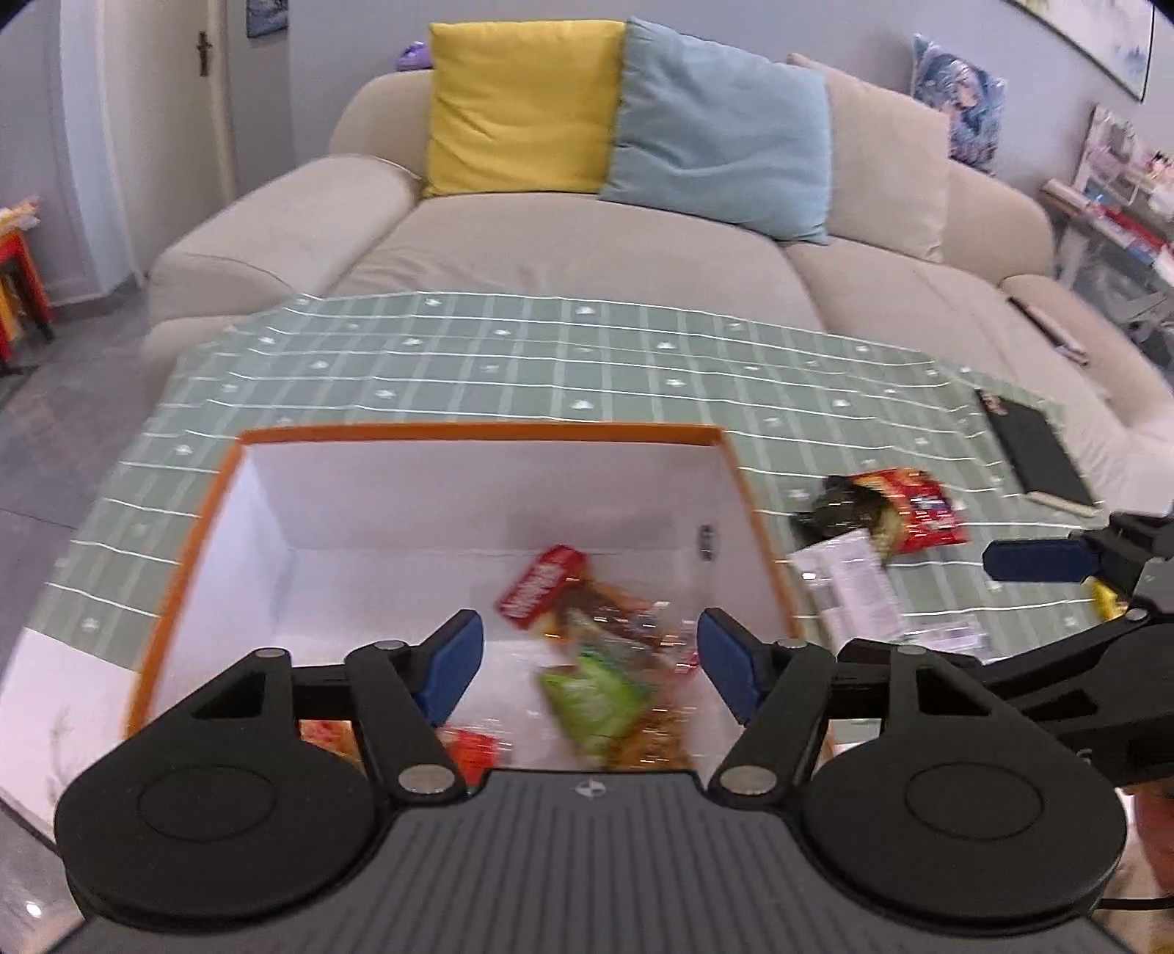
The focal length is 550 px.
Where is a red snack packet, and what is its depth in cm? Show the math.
Pixel: (560, 564)
Edge pixels: (506, 618), (577, 550)
Apparent size = √((577 - 506)² + (618 - 550)²) = 98 px
True size ≈ 6.5 cm
Depth = focal length · true size / apparent size = 550 · 6.5 / 98 = 36.5 cm
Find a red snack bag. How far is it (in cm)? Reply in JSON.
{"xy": [927, 514], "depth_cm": 40.8}
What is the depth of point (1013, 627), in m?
0.362
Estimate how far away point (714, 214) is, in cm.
91.3
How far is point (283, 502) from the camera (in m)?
0.320
